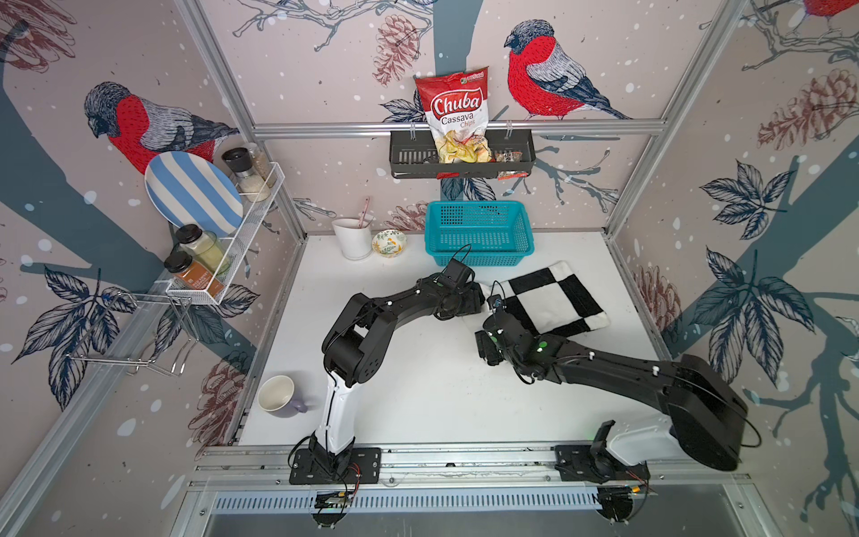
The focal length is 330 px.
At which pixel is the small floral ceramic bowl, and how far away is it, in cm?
(389, 244), 119.3 cm
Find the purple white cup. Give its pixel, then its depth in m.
(279, 389), 0.778 m
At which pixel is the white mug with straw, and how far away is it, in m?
(353, 234), 1.062 m
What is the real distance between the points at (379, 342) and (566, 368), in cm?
32.4
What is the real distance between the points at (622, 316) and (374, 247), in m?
0.829
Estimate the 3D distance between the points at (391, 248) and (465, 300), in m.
0.401
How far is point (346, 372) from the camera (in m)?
0.545
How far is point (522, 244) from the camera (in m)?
1.115
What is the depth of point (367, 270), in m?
1.144
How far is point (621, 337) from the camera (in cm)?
96.2
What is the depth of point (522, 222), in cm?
114.2
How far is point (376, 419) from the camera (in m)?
0.832
